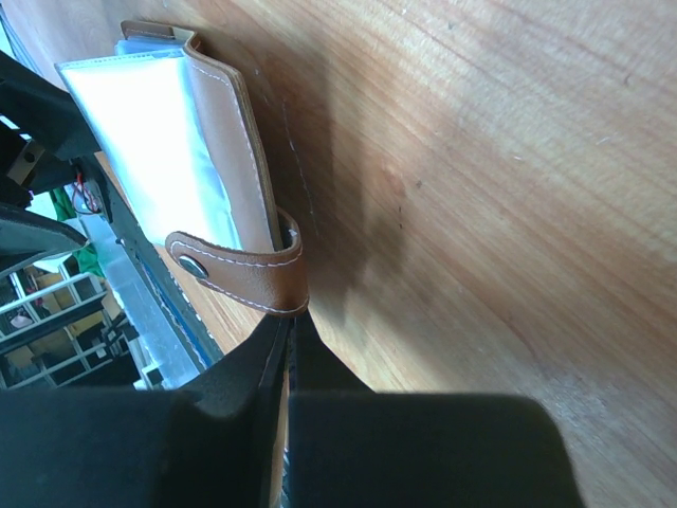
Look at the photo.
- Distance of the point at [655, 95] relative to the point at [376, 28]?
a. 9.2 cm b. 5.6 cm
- b
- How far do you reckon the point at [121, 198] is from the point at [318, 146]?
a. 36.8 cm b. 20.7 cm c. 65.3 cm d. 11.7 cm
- a
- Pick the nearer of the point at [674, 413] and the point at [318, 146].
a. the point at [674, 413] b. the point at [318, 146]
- a
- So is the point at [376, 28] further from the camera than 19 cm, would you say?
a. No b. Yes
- a
